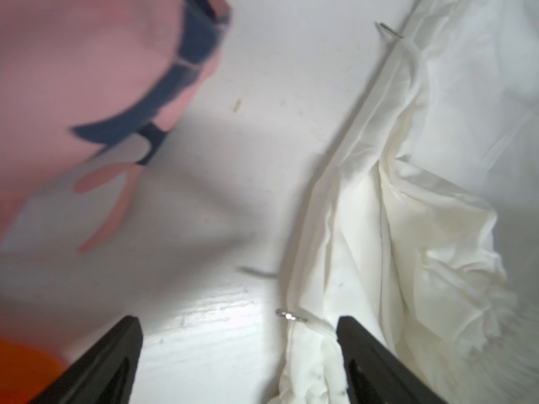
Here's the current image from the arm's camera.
Question: Is the pointing axis of your fingers within 0.7 inches of the metal-tipped drawstring seen at (290,316)?
Answer: No

Question: how far is the metal-tipped drawstring seen at (290,316) in front of gripper along the direction its pointing
A rough figure will do. Tell me briefly.
Answer: 1 inch or so.

